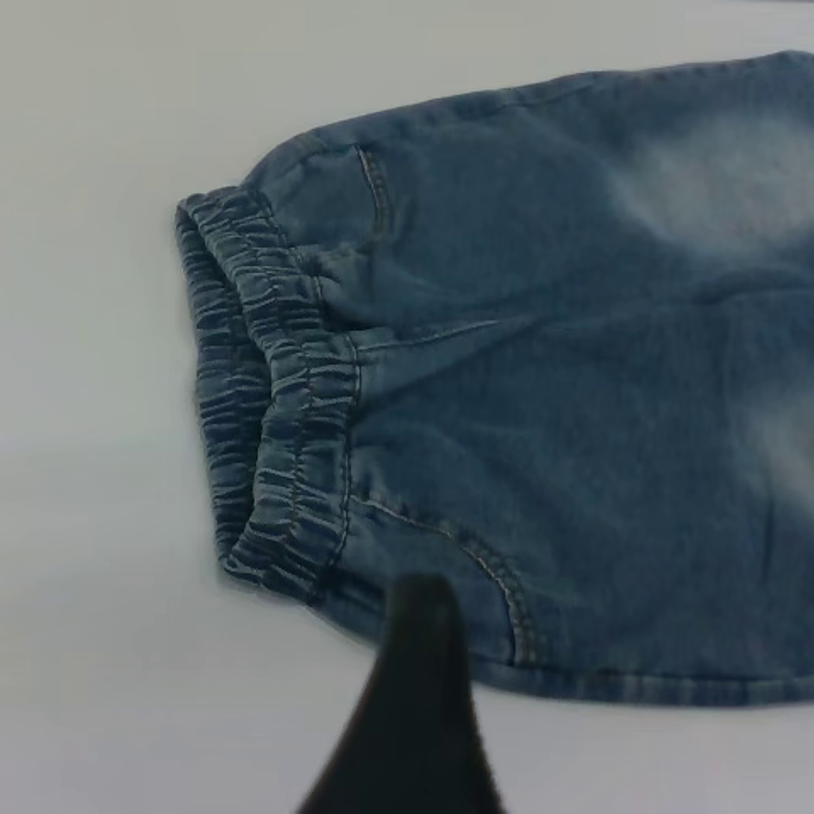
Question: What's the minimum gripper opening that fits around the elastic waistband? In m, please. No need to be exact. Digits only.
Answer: 0.07

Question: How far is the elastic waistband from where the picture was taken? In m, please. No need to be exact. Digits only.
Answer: 0.48

